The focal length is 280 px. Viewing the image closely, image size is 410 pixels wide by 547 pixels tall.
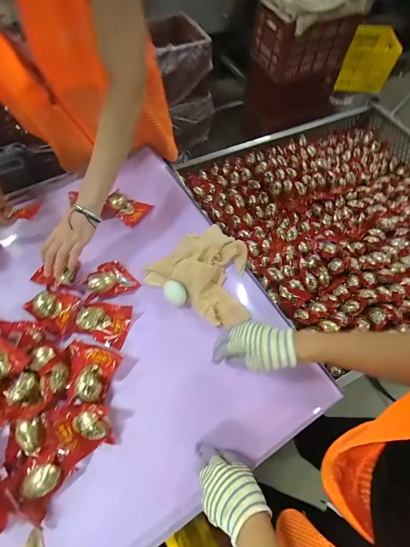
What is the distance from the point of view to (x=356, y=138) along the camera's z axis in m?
1.194

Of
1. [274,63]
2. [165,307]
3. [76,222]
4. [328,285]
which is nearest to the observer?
[76,222]

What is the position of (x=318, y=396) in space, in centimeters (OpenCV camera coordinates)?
(21.1, 22.8, 52.0)

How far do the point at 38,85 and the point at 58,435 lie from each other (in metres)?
0.692

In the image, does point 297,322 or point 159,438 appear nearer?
point 159,438

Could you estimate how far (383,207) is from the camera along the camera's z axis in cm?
101.4

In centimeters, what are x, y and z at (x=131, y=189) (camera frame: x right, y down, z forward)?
(-19.7, -22.7, 76.1)

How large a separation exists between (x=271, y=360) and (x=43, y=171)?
1345mm

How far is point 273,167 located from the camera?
1032 mm

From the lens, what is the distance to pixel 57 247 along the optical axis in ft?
1.853

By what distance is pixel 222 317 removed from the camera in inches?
23.45

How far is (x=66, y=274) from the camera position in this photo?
0.606 metres

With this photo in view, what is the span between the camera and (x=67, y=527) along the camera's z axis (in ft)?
1.448

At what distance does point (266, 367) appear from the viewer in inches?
16.77

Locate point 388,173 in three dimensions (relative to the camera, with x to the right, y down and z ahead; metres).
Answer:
(0.716, -0.391, 1.101)

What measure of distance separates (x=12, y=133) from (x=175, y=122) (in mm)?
812

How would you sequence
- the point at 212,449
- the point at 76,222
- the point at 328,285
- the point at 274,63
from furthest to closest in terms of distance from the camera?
the point at 274,63, the point at 328,285, the point at 76,222, the point at 212,449

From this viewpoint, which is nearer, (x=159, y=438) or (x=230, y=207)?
(x=159, y=438)

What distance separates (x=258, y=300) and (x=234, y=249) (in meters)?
0.126

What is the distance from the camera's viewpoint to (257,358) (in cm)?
42.8

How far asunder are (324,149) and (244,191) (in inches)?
18.15

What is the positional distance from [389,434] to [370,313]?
0.613 metres

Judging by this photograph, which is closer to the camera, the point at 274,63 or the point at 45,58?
the point at 45,58
